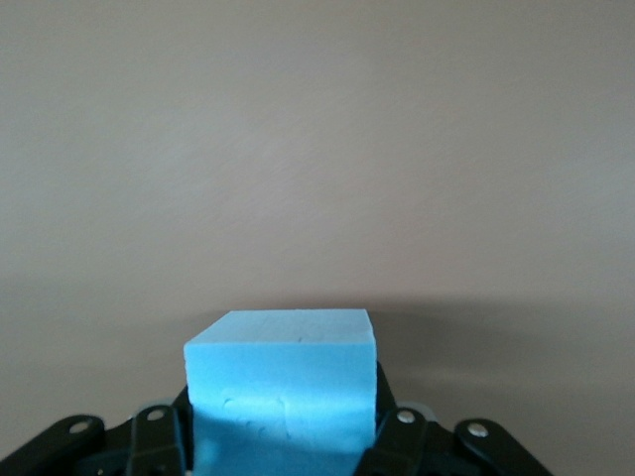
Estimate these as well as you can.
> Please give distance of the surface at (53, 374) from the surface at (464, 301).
around 0.208 m
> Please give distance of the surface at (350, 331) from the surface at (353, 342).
around 0.017 m
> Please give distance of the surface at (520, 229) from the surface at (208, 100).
around 0.166 m
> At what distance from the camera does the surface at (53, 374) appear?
around 0.191 m
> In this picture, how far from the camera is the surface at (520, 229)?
around 0.184 m
